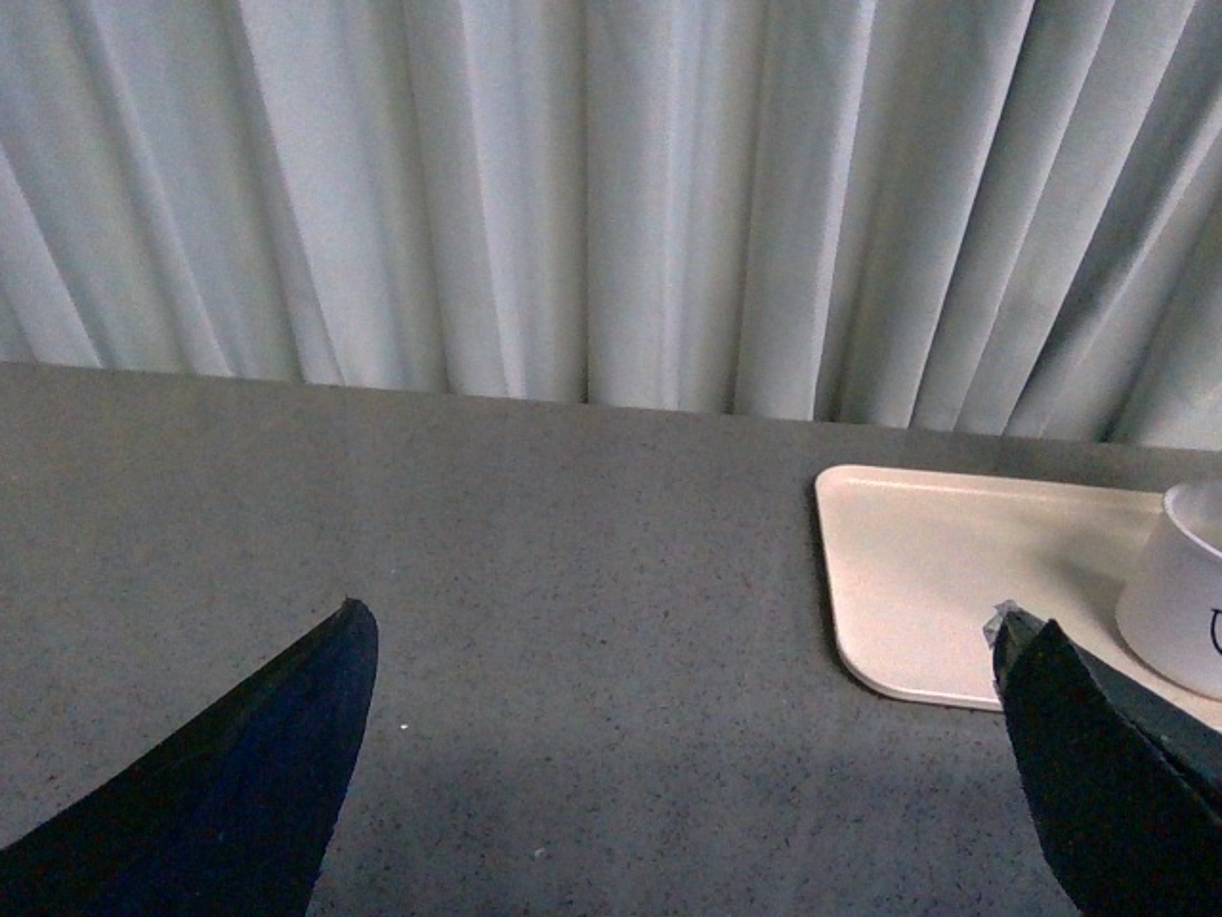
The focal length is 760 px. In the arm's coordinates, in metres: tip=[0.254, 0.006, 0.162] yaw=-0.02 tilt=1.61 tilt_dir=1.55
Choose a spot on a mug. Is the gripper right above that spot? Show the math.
Mug: pixel (1169, 610)
Going straight down, the gripper lands: below the picture
Gap right in the picture ≈ 0.281 m
Gap up in the picture ≈ 0.224 m
Picture right, in the arm's axes = (cos(yaw), sin(yaw)) = (cos(-0.02), sin(-0.02)) = (1.000, -0.020)
Picture up, in the arm's axes = (-sin(yaw), cos(yaw)) = (0.020, 1.000)
Move = gap right × picture right + gap up × picture up = 0.281 × (1.000, -0.020) + 0.224 × (0.020, 1.000) = (0.285, 0.218) m
New position = tip + move = (0.254, 0.006) + (0.285, 0.218) = (0.539, 0.224) m
Distance to move = √(0.285² + 0.218²) = 0.359 m
Lined up (within 0.02 m)? 0.359 ≥ 0.02, so no
